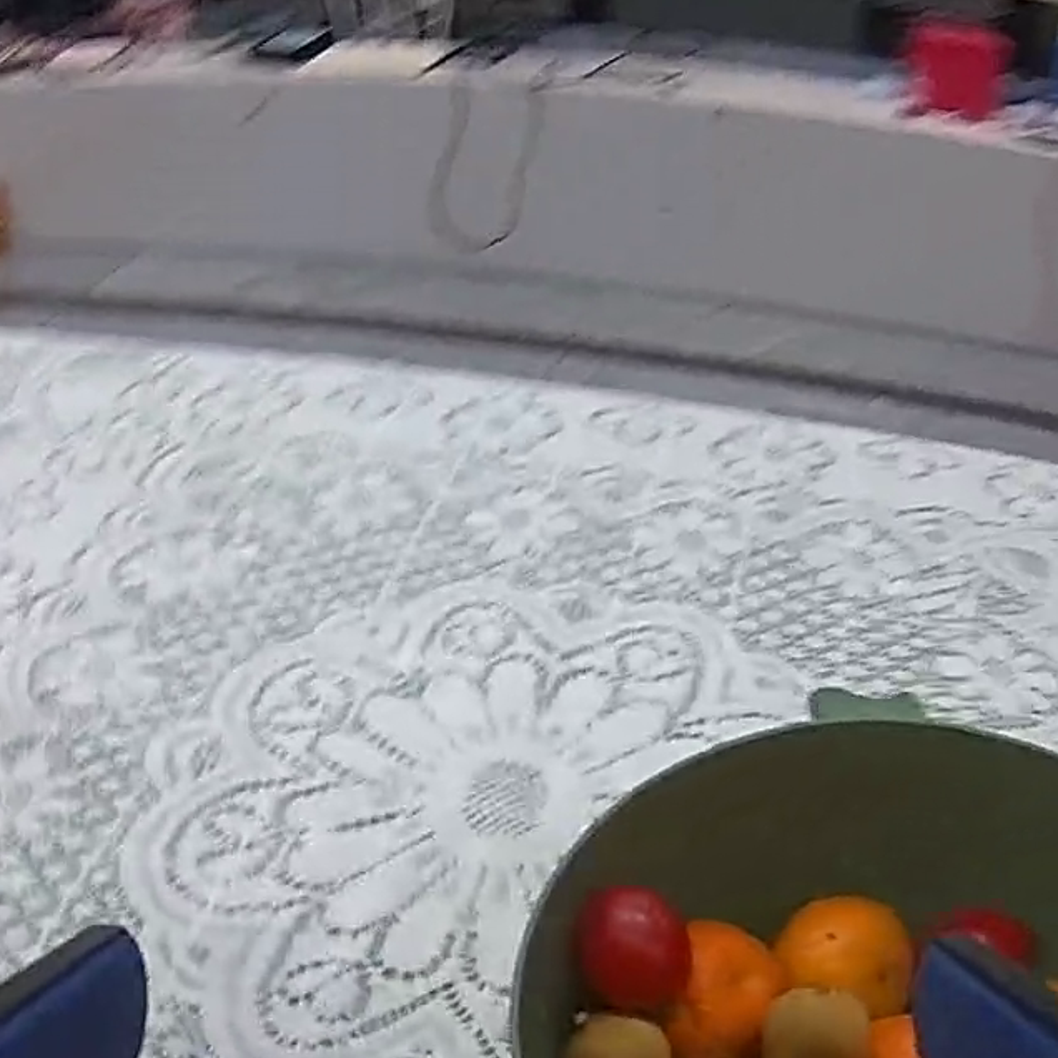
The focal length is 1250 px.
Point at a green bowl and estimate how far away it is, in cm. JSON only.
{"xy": [917, 815], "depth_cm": 33.9}
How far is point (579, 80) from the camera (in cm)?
167.7
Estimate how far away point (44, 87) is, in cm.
181.4
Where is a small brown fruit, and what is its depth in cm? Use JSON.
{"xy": [815, 1033], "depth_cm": 28.5}
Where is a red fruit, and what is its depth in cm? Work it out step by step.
Pixel: (631, 942)
Edges: (632, 889), (632, 1012)
Apparent size = 1012 - 889 = 123 px
Physical size ≈ 3.0 cm
Depth = focal length × physical size / apparent size = 1250 × 3.0 / 123 = 30.5 cm
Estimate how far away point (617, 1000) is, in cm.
29.3
